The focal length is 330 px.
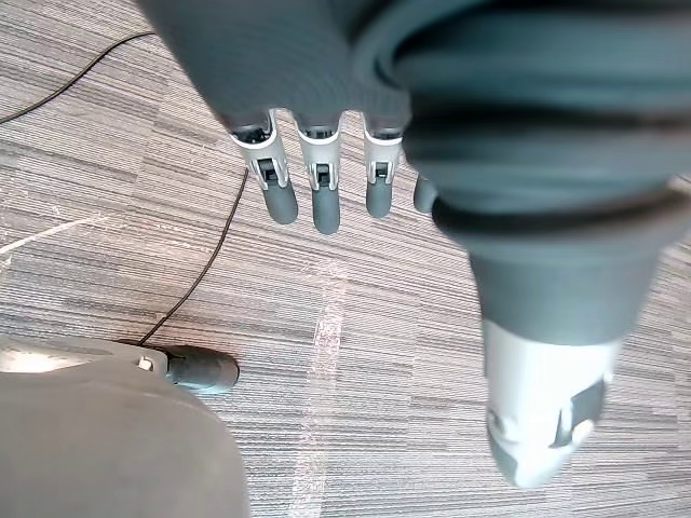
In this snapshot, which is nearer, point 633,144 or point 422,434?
point 633,144

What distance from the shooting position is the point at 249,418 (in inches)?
20.91

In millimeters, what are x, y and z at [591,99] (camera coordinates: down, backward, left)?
(-21, -40, -29)

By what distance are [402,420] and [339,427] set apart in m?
0.127

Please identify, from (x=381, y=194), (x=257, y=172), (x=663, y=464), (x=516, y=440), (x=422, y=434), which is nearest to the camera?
(x=516, y=440)

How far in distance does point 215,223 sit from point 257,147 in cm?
47.8

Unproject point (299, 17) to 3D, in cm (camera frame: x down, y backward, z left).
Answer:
(-4.2, -5.4, 0.9)

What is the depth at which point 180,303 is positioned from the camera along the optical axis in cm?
51.5

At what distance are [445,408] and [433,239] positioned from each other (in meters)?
0.353

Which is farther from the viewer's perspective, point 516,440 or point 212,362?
point 212,362

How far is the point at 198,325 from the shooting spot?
519mm

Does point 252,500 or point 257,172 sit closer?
point 257,172

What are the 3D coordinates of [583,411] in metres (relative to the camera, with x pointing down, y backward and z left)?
(0.028, -0.062, -0.044)

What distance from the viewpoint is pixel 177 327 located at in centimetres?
50.7

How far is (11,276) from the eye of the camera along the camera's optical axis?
17.50 inches

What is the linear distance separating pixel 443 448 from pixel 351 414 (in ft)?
0.703

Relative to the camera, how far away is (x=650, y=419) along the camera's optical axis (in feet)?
2.977

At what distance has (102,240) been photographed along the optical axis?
488mm

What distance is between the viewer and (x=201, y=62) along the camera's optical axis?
67 millimetres

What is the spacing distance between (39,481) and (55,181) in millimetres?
524

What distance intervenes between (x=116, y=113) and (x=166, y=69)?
0.115m

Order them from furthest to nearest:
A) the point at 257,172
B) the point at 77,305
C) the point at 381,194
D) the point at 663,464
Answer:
the point at 663,464 > the point at 77,305 > the point at 381,194 > the point at 257,172

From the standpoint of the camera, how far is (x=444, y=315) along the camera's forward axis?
2.263 ft
